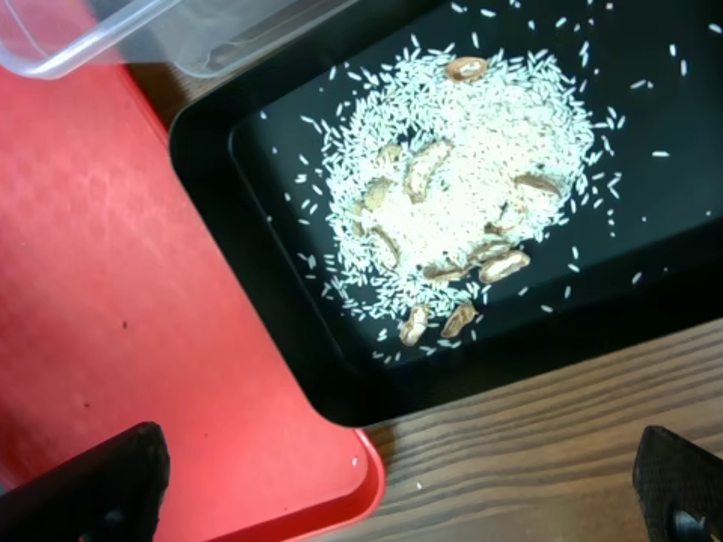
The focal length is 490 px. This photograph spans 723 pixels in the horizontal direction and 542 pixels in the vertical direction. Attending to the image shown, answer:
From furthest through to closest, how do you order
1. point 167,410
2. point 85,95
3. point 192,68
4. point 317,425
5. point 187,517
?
point 187,517 > point 167,410 > point 317,425 > point 85,95 > point 192,68

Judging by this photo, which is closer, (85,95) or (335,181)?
(335,181)

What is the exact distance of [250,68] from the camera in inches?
8.81

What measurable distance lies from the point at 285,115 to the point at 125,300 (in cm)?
16.6

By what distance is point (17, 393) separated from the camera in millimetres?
384

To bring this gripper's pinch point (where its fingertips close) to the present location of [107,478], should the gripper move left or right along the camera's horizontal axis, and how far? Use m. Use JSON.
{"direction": "left", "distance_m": 0.047}

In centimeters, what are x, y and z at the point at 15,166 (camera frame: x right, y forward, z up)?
(-21.0, 31.3, 6.4)

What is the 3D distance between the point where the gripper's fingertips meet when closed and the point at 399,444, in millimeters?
237

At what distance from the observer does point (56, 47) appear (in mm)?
184

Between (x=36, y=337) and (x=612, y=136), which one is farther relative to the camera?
(x=36, y=337)

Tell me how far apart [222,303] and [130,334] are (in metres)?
0.076

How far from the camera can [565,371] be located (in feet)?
0.892

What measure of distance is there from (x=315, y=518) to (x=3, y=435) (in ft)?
0.849

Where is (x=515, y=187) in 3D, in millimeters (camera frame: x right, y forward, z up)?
(77, 237, 42)

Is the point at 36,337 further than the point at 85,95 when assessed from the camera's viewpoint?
Yes

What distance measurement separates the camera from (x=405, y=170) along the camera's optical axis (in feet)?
0.822

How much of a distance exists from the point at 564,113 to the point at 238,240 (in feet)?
0.575

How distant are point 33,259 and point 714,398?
1.393 feet

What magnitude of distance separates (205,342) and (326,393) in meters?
0.095

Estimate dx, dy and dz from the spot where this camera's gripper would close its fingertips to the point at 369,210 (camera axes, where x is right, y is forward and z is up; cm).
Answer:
(-0.3, 16.8, 6.7)

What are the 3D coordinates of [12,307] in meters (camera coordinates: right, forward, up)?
(-0.239, 0.354, -0.025)

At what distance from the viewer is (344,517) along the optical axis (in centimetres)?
33.3

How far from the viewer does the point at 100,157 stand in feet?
0.974

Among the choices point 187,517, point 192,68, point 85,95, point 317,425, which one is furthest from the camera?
point 187,517

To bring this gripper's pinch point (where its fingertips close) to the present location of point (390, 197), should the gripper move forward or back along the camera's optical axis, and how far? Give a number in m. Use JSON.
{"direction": "forward", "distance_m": 0.163}

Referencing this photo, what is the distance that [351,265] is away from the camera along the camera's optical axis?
280 millimetres

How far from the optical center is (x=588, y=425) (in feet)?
0.916
